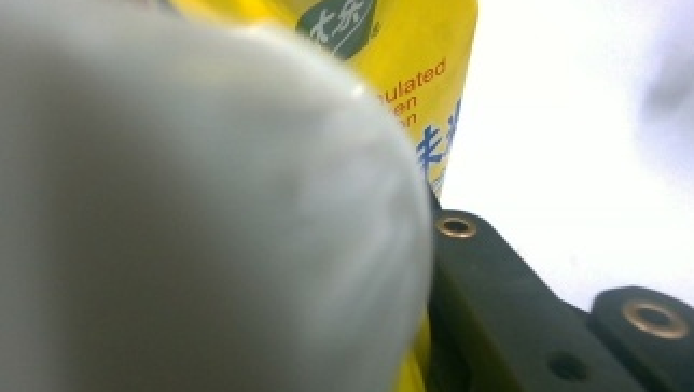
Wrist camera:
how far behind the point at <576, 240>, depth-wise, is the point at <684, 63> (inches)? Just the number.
5
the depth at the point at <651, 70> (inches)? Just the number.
15
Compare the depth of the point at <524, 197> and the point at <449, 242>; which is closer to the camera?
point at <449, 242>
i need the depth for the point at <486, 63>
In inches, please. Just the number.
15
